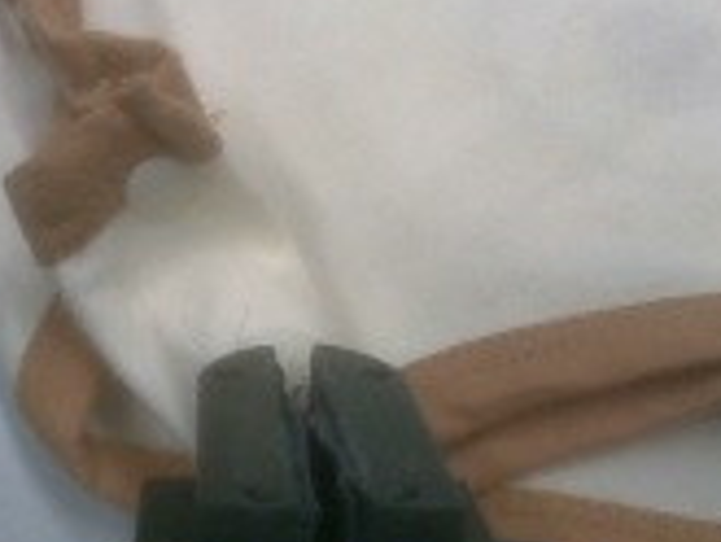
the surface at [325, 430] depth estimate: 8.8 centimeters
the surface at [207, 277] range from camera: 11.8 centimeters
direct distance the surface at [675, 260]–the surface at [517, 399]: 3.5 centimeters
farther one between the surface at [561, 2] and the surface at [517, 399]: The surface at [561, 2]
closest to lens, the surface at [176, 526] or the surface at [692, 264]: The surface at [176, 526]
